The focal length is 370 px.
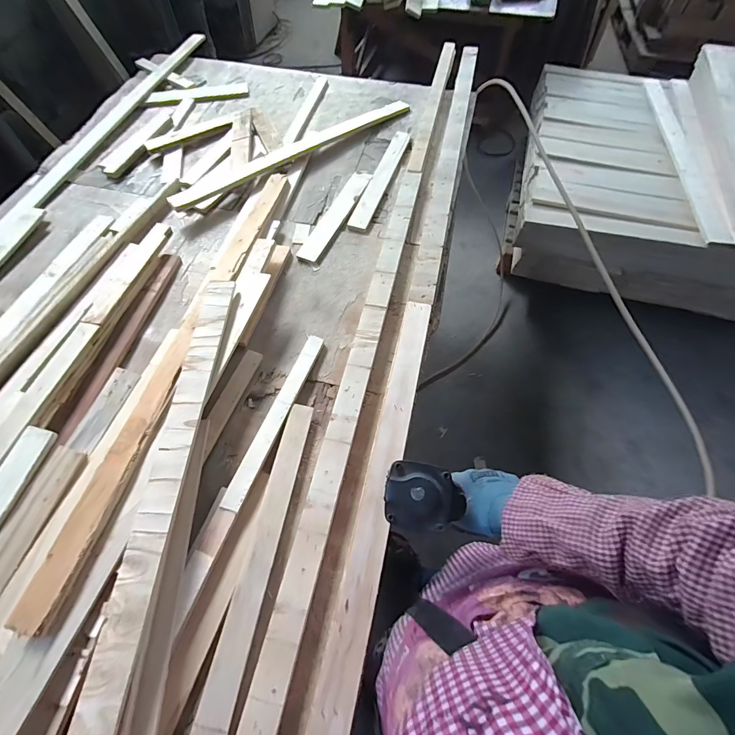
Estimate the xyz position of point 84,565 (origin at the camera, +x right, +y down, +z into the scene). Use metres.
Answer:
(-0.405, 0.281, 0.507)

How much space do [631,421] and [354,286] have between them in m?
1.153

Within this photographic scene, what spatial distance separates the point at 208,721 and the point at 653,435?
1480 mm

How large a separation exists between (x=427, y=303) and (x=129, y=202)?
88.8 centimetres

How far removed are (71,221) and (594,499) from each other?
4.238ft

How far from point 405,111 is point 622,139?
945mm

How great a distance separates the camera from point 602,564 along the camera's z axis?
0.349 metres

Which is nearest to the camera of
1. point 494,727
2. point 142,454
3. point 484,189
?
point 494,727

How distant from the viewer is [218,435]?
68.1 cm

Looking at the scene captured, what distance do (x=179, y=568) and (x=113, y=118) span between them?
144.9cm

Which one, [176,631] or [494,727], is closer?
[494,727]

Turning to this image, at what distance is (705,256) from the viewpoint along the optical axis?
1.281 meters

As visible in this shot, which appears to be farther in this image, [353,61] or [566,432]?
[353,61]

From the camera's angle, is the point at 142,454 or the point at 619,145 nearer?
the point at 142,454

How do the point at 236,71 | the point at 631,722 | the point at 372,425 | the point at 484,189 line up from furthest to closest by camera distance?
the point at 484,189 → the point at 236,71 → the point at 372,425 → the point at 631,722

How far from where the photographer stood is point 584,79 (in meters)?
1.644

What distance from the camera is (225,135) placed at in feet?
3.616

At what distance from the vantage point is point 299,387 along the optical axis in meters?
0.731

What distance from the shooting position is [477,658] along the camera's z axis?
0.293 meters

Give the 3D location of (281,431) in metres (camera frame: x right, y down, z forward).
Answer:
(-0.165, 0.117, 0.684)

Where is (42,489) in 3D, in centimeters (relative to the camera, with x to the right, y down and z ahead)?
(-54.2, 20.1, 58.1)

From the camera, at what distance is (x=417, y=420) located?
1346 millimetres

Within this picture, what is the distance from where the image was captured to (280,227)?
3.065ft
